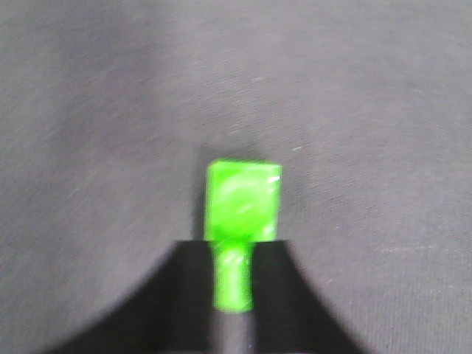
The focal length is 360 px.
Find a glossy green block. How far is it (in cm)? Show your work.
Location: (243, 188)
Edge pixels: (237, 311), (244, 161)
Apparent size = sqrt((244 - 237)**2 + (311 - 161)**2) = 150 px
Real size ~ 7.3 cm
Distance from the camera = focal length * real size / apparent size = 360 * 7.3 / 150 = 17.5 cm
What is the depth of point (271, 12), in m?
0.20
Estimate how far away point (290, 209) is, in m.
0.21
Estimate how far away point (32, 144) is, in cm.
19.8
